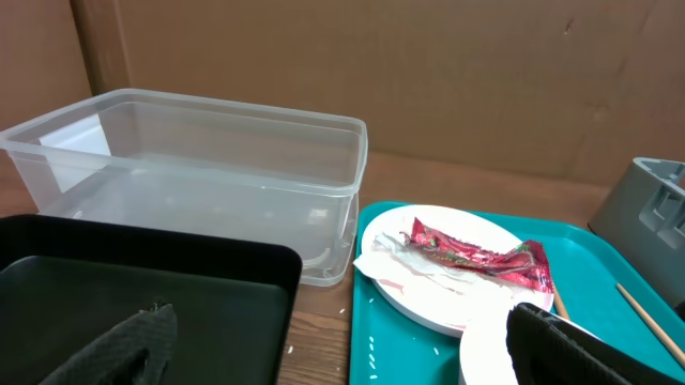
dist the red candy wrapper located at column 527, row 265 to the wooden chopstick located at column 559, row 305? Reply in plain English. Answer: It comes to 2.5 in.
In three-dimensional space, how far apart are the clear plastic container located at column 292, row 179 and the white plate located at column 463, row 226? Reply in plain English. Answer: They're about 9.0 in apart.
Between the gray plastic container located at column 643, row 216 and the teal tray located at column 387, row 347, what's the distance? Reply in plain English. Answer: My estimate is 13.6 in.
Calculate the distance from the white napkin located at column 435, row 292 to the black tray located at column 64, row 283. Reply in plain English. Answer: 12.4 in or so.
